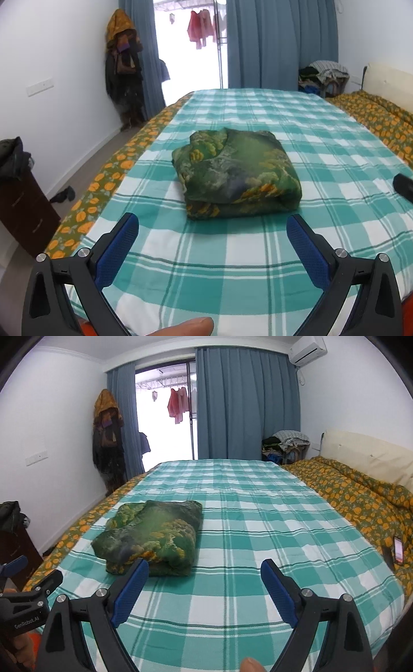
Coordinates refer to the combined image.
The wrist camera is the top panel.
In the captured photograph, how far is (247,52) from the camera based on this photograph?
6.735 ft

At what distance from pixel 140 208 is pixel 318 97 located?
185.8 centimetres

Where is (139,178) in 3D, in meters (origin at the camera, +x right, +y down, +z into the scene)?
(-0.221, 0.034, 0.550)

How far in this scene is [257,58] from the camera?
2.08 meters

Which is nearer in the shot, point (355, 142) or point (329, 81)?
point (355, 142)

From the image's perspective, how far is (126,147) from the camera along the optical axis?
2.357ft

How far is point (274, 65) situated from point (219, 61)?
863mm

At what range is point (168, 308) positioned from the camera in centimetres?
23.4

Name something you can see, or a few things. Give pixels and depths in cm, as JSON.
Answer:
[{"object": "checked bed", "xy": [342, 158], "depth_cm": 57.2}]

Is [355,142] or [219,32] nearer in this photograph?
[355,142]

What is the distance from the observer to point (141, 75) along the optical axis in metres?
2.09

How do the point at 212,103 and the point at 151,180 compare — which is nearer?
the point at 151,180

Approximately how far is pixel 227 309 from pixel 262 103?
1.27 m

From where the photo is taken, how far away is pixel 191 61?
298.0 cm

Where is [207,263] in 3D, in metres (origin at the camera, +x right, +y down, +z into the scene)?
(0.001, 0.187, 0.312)

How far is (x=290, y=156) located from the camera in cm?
60.0

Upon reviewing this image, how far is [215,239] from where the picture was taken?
35.8 centimetres

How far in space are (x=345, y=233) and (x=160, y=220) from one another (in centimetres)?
46.5
